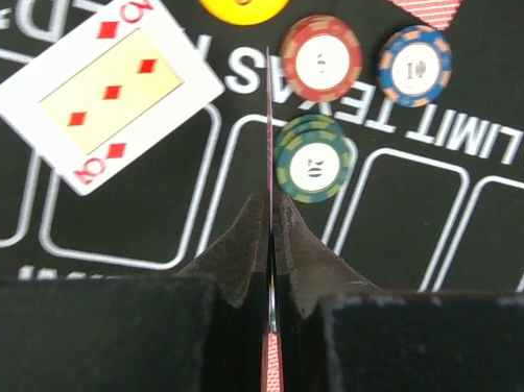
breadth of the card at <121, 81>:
63 mm
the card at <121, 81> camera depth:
212 mm
